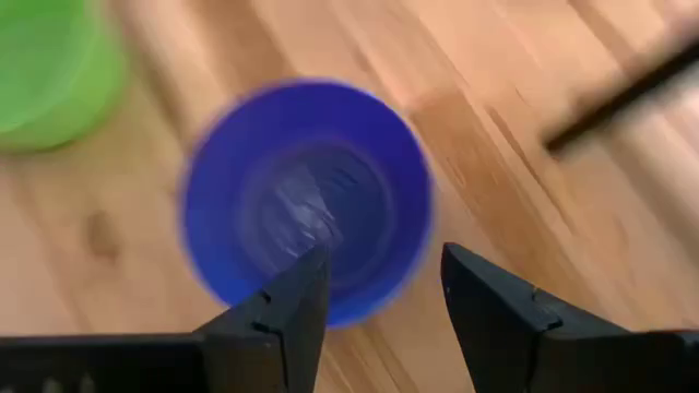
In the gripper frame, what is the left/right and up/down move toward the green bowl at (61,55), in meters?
Move 0.20 meters to the left and 0.06 meters up.
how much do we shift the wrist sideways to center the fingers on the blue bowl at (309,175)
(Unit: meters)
It's 0.04 meters to the left.
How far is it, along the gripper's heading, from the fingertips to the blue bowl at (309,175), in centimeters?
10 centimeters forward.
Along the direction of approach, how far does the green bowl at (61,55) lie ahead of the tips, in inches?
6 inches more.
